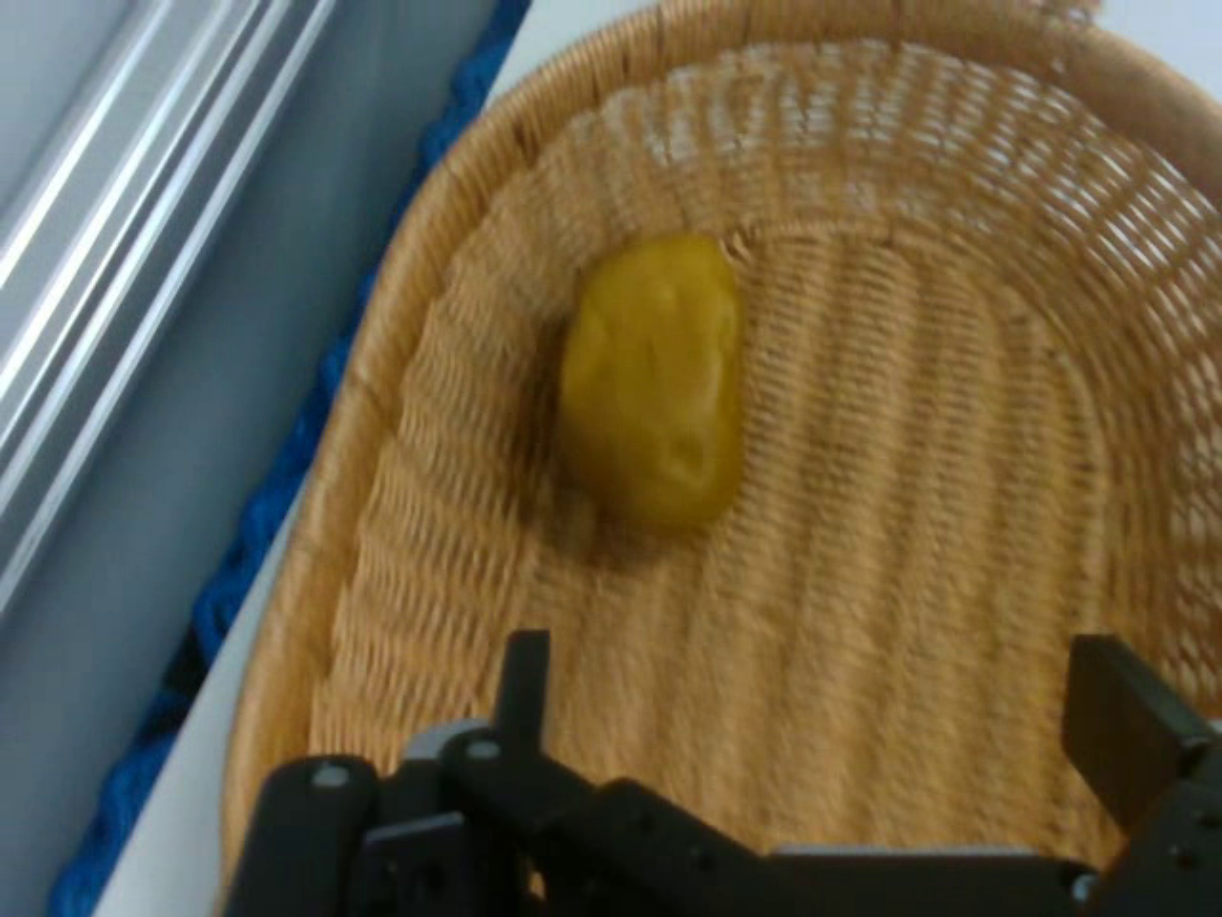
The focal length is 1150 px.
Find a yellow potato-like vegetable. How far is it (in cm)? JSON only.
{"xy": [653, 383], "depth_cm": 33.3}
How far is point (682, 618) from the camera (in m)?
0.359
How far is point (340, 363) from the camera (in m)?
0.703
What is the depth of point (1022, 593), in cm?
35.2
